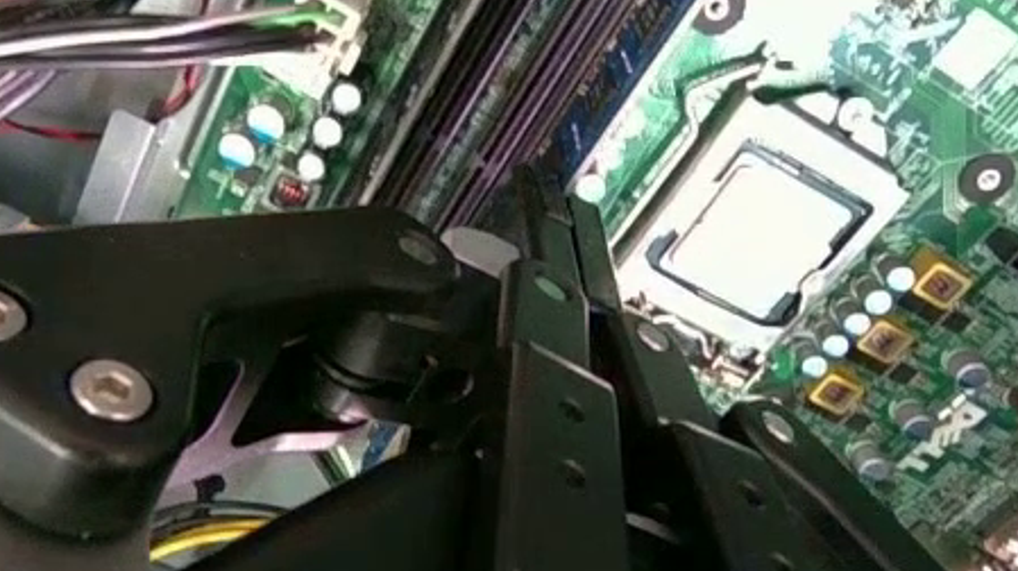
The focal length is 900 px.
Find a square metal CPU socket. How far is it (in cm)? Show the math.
Position in the image: (772, 207)
Endpoints: (674, 314), (838, 134)
Span in the image = √((838 - 674)² + (314 - 134)²) = 244 px
Actual span ≈ 5.4 cm
Distance from the camera = focal length × actual span / span in the image = 900 × 5.4 / 244 = 19.9 cm
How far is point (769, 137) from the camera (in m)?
0.190
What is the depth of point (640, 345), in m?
0.131
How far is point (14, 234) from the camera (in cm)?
8.5
